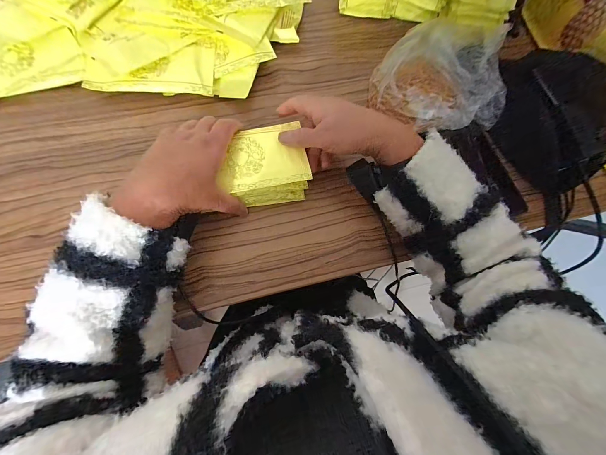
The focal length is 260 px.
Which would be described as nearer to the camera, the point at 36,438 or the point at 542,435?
the point at 542,435

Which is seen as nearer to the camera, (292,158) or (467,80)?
(292,158)

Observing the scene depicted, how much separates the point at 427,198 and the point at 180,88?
36.6 centimetres

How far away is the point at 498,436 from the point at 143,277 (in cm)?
27.5

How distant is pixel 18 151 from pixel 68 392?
13.14 inches

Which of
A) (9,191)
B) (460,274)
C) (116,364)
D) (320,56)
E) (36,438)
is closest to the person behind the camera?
(36,438)

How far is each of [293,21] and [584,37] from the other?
0.458 meters

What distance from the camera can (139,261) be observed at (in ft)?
0.761

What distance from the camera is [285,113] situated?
1.185 feet

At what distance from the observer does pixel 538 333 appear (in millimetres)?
207

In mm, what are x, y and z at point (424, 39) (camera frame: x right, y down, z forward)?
(184, -284, 399)

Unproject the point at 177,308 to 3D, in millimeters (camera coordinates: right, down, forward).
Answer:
(-151, 97, 316)

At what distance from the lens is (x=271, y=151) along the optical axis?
330mm

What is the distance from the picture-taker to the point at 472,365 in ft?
0.585

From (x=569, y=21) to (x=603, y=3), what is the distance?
46 millimetres

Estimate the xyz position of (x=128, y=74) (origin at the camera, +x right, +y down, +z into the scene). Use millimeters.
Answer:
(-245, -215, 371)

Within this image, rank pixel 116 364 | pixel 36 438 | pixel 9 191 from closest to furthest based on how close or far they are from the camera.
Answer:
pixel 36 438 → pixel 116 364 → pixel 9 191

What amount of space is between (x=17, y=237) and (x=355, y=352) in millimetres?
422

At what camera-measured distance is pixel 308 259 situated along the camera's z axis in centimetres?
35.5

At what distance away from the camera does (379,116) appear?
0.289 meters

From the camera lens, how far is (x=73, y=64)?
1.230 ft

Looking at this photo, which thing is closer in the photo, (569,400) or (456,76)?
(569,400)

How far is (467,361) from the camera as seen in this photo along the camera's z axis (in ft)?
0.599
